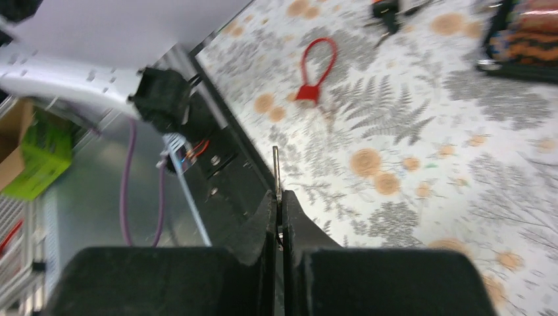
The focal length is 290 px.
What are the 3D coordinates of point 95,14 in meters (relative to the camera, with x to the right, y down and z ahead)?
(-0.390, -0.307, 0.588)

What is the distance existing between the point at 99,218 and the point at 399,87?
2.021 feet

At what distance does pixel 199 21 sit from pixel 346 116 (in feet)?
1.63

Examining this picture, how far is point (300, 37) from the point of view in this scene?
1.731ft

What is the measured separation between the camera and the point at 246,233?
89 millimetres

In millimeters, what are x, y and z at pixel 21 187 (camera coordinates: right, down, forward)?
(-617, 63, 668)

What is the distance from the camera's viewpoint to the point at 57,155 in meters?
0.68

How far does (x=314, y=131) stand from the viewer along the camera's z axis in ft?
1.44

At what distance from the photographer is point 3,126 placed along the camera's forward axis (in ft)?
2.36

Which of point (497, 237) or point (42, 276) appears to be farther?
point (42, 276)

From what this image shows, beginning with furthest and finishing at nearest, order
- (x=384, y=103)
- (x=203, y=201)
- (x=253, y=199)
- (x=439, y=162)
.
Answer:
(x=203, y=201)
(x=253, y=199)
(x=384, y=103)
(x=439, y=162)

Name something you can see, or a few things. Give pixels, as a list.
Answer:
- little key (275,165)

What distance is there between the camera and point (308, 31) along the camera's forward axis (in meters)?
0.52

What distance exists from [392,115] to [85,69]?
0.45 meters

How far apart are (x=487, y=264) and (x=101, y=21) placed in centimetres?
78.6

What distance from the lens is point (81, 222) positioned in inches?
23.93

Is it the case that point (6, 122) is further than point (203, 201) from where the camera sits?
Yes

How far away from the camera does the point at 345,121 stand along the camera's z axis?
42.2 centimetres
